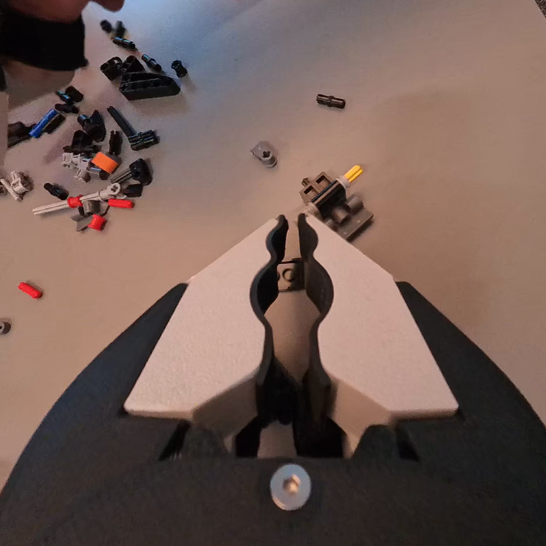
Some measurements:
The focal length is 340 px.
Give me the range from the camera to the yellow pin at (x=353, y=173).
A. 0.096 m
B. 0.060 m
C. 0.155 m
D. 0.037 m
C
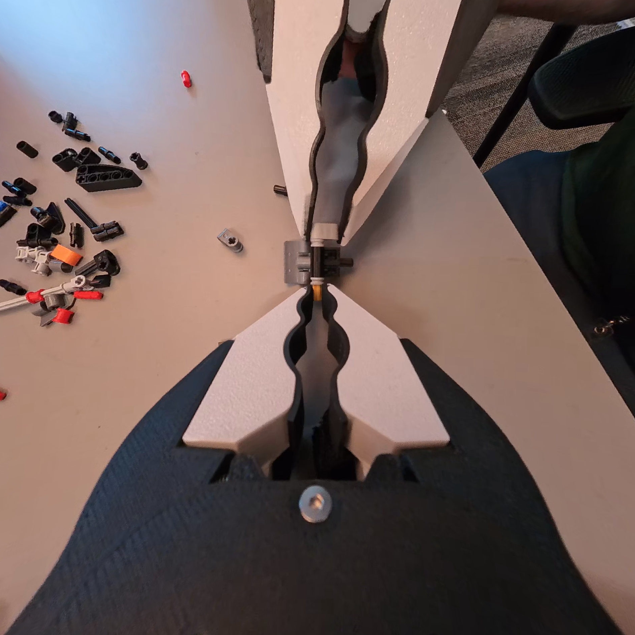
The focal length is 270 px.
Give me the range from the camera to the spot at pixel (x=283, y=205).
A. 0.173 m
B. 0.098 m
A
